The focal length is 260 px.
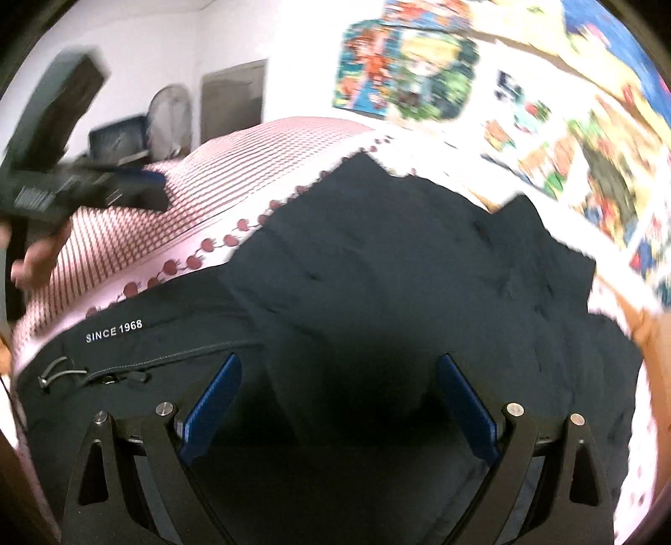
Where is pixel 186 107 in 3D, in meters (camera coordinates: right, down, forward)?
(-1.111, -1.286, 1.332)

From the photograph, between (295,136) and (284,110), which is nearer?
(295,136)

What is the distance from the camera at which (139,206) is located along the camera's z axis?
139 millimetres

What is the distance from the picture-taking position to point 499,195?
1.982 feet

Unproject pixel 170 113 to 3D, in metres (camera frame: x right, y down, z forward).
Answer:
(-1.223, -1.244, 1.294)

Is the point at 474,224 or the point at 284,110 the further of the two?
the point at 284,110

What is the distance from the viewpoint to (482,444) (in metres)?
0.064

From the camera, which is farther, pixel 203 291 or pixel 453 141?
pixel 453 141

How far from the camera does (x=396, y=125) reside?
73.5 cm

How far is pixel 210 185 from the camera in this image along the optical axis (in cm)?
33.3

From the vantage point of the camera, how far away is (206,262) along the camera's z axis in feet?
0.909

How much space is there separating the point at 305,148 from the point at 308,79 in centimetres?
81.2

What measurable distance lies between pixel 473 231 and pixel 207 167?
44.4cm

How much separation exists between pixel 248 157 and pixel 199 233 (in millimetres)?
166

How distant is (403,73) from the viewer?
0.612 meters

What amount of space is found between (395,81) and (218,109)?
1.350 m

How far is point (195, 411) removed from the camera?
69 mm
